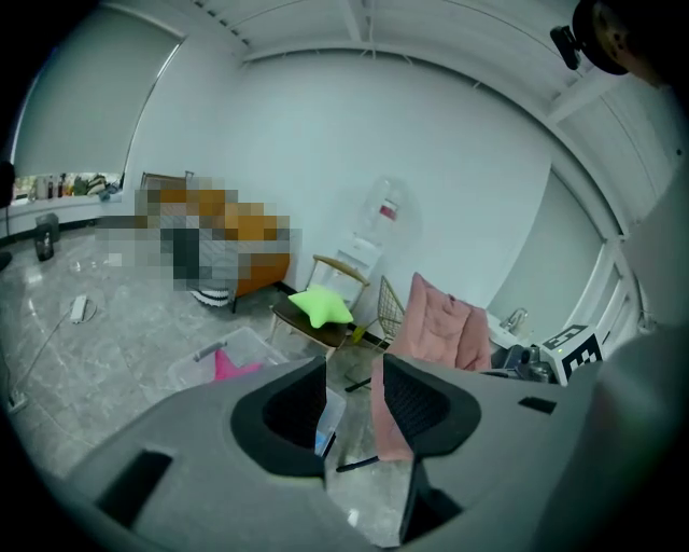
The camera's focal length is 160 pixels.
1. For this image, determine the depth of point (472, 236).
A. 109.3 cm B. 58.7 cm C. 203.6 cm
A
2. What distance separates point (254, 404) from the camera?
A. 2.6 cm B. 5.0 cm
B
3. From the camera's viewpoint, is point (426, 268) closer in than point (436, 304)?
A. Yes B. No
B
